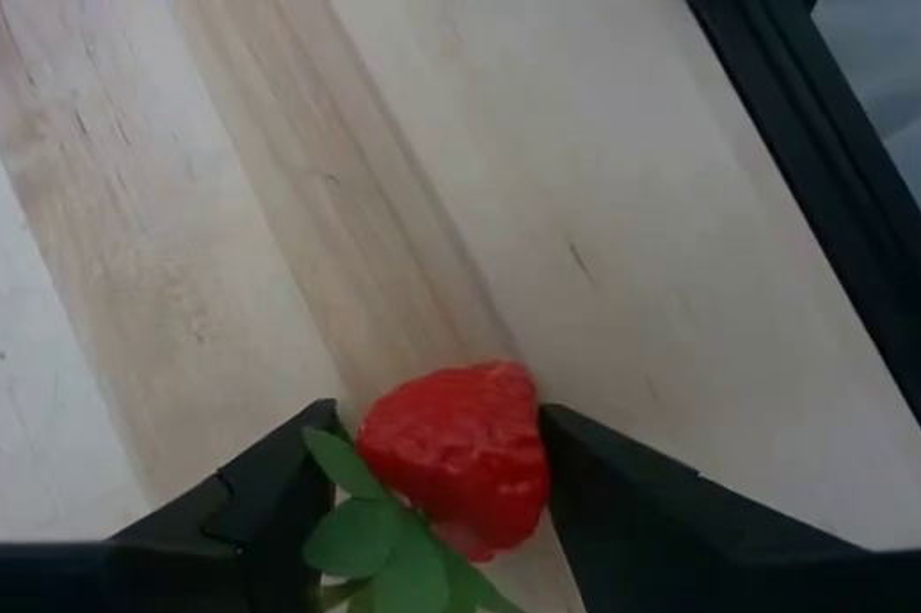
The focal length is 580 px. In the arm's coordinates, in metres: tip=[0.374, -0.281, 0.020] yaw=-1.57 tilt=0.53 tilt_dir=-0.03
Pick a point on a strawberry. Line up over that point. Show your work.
Strawberry: pixel (457, 452)
Where the gripper would land: (440, 425)
Error right in the image: about 0.000 m
Error up in the image: about -0.004 m
Image right, in the arm's axes = (cos(yaw), sin(yaw)) = (cos(-1.57), sin(-1.57)) = (0.001, -1.000)
Image up, in the arm's axes = (-sin(yaw), cos(yaw)) = (1.000, 0.001)
Move = error right * image right + error up * image up = 0.000 * (0.001, -1.000) + (-0.004) * (1.000, 0.001) = (-0.004, 0.000) m
New position = tip + move = (0.374, -0.281) + (-0.004, 0.000) = (0.370, -0.281) m
Distance to move = sqrt((-0.004)^2 + 0.000^2) = 0.004 m
Already lined up (within 0.02 m)? 0.004 < 0.02, so yes
